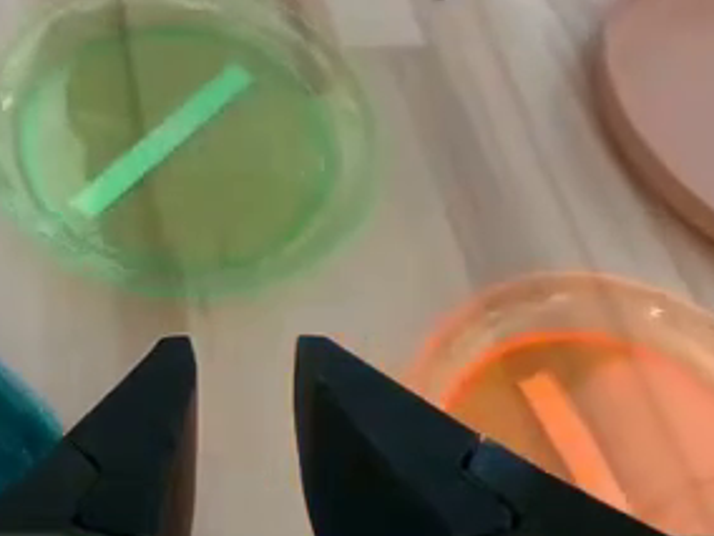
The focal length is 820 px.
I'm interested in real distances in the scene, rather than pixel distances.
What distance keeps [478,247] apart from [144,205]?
12.9 cm

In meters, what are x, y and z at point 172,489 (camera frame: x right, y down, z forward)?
(-0.017, 0.020, 0.072)

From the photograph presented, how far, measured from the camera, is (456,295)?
0.317 m

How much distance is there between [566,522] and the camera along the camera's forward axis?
0.219 ft

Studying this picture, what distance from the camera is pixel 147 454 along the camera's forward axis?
0.070 metres

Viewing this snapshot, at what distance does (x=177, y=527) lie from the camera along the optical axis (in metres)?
0.083

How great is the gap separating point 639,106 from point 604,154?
0.036 m

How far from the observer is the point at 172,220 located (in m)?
0.298

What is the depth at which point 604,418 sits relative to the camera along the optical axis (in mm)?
307

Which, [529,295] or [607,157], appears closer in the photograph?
[529,295]

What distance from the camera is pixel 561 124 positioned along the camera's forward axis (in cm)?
37.7

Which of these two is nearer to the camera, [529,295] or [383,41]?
[529,295]

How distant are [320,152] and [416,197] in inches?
1.64

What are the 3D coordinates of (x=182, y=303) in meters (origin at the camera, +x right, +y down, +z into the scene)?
(-0.062, 0.012, 0.282)

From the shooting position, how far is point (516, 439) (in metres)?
0.293

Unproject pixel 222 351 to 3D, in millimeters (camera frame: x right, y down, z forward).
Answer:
(-46, 28, 278)

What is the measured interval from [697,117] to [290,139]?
18.7cm

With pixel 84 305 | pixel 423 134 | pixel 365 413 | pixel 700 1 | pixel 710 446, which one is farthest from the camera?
pixel 700 1

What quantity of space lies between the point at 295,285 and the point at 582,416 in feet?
0.351

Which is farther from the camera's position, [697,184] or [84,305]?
[697,184]

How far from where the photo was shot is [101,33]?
33.5 cm

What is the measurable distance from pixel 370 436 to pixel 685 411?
10.20 inches

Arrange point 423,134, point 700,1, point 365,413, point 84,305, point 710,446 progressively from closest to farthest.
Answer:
point 365,413 < point 84,305 < point 710,446 < point 423,134 < point 700,1
